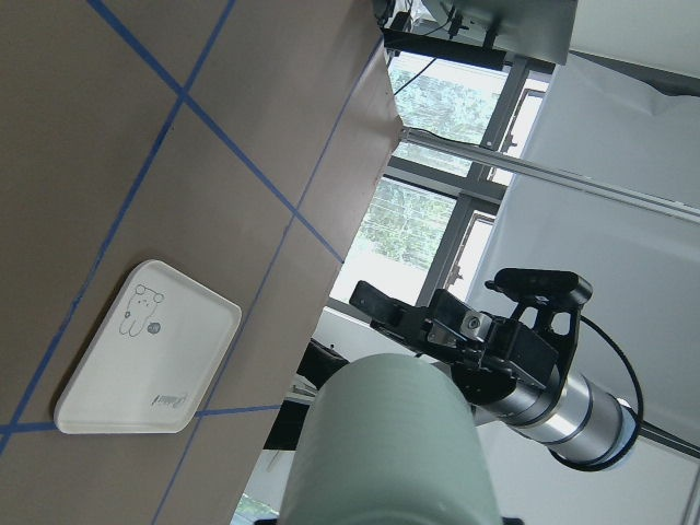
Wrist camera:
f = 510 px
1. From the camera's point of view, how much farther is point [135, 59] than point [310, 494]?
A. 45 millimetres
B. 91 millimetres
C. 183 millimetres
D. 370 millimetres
D.
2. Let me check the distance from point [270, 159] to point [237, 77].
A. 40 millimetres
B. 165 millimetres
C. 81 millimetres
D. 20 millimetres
B.
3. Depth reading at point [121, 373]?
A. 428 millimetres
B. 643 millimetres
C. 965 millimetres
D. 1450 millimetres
B.
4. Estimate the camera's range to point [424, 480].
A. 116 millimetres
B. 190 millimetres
A.
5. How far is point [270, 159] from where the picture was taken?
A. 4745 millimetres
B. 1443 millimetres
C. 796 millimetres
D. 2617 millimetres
C.
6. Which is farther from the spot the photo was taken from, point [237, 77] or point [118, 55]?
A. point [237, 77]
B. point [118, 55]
A.
